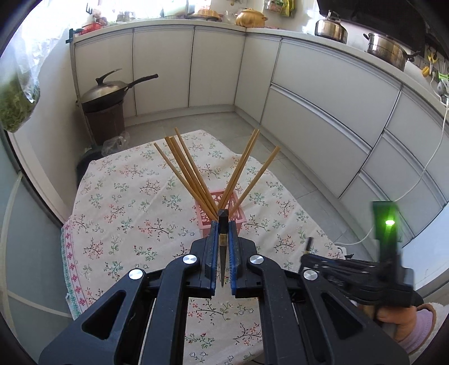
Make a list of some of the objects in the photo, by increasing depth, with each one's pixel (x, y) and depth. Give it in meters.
1. wooden chopstick: [198, 188]; 0.292 m
2. pink plastic basket: [240, 212]; 0.293 m
3. wooden chopstick: [245, 156]; 0.296 m
4. black wok with lid: [105, 95]; 0.622 m
5. clear plastic bag: [119, 143]; 0.689 m
6. brown bin: [106, 124]; 0.763 m

